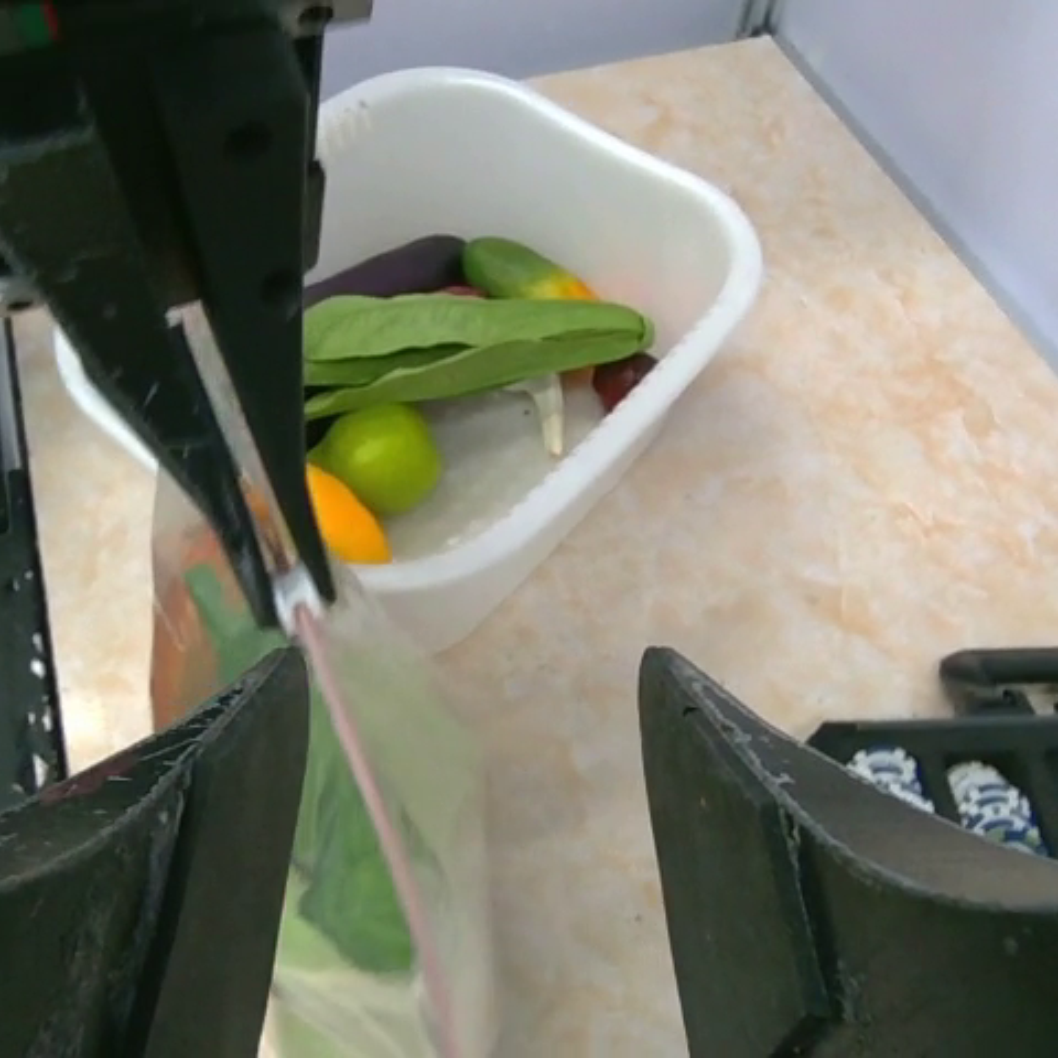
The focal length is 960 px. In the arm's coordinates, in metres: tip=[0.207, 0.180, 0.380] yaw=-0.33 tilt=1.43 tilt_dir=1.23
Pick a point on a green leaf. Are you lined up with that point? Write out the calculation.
Green leaf: at (481, 369)
Where the gripper would land if lowered straight down: (436, 984)
Offset right in the image ≈ 0.016 m
Offset up in the image ≈ 0.321 m
Image right, in the arm's axes = (cos(yaw), sin(yaw)) = (cos(-0.33), sin(-0.33)) = (0.946, -0.324)
Image up, in the arm's axes = (-sin(yaw), cos(yaw)) = (0.324, 0.946)
Move = offset right × image right + offset up × image up = 0.016 × (0.946, -0.324) + 0.321 × (0.324, 0.946) = (0.119, 0.298) m
Goal = tip + move = (0.207, 0.180) + (0.119, 0.298) = (0.326, 0.478) m
Length of the move = √(0.119² + 0.298²) = 0.321 m
Lined up (within 0.02 m)? 0.321 ≥ 0.02, so no
